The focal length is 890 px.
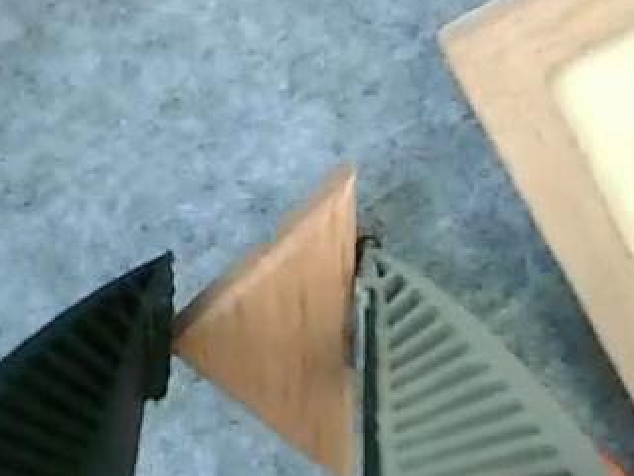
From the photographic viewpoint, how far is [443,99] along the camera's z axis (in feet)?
0.430

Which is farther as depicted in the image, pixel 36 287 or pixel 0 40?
pixel 36 287

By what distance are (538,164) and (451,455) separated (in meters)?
0.051

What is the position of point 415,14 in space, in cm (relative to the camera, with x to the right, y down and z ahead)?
(1.4, -3.1, 12.4)

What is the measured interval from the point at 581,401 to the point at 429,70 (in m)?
0.067

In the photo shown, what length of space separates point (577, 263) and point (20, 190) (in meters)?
0.084

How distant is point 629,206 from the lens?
0.454ft

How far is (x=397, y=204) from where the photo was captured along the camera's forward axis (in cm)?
13.9

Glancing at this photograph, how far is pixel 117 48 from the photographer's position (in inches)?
4.88

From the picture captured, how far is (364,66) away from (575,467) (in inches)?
2.44

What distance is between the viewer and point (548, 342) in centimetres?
15.4

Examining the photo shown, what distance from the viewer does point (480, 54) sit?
11.8 centimetres

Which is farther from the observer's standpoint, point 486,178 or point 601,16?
point 486,178

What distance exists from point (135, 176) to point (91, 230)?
0.012 m

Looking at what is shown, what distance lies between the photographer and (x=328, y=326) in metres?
0.127

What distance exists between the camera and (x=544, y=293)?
0.149 metres

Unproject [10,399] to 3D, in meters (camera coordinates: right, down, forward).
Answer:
(-0.033, 0.018, 0.097)

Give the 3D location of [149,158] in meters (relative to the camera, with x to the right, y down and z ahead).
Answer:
(-0.025, -0.012, 0.133)

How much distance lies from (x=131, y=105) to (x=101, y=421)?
0.050 m

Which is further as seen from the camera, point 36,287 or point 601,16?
point 36,287

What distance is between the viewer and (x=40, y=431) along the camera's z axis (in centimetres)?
9.5
